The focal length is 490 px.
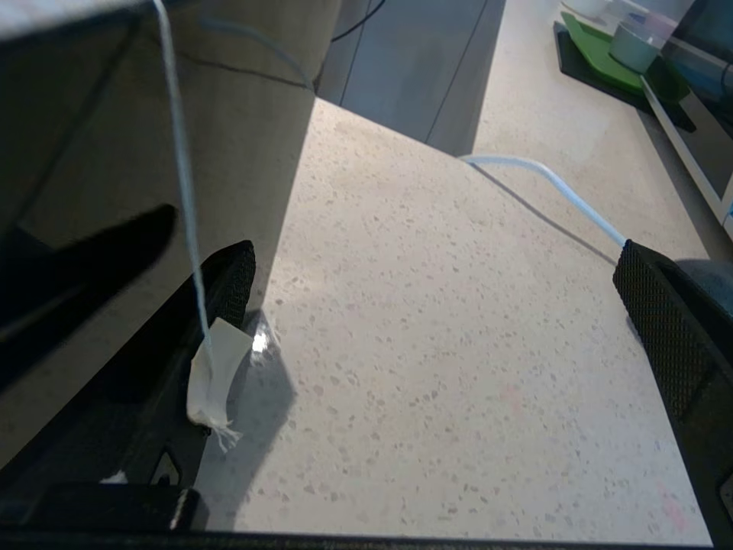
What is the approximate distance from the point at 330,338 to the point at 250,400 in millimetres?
49

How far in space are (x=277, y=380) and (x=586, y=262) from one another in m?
0.244

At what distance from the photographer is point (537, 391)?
24.3 cm

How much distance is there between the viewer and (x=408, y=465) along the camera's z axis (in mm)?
194

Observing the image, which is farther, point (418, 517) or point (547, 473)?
point (547, 473)

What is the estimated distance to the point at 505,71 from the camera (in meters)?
0.584

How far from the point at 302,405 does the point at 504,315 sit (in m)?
0.135

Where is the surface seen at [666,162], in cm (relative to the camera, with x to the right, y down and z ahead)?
(34.0, -12.8, 52.9)

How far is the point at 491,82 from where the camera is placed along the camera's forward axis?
542mm

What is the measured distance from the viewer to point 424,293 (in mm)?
274

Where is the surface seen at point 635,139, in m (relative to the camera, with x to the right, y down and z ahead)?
(0.316, -0.159, 0.551)

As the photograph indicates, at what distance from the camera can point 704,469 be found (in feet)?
0.261

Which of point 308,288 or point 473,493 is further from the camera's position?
point 308,288

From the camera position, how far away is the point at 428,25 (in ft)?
4.330

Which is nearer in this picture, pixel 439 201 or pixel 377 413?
pixel 377 413

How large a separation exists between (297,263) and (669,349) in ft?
0.640

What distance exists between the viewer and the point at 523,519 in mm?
189
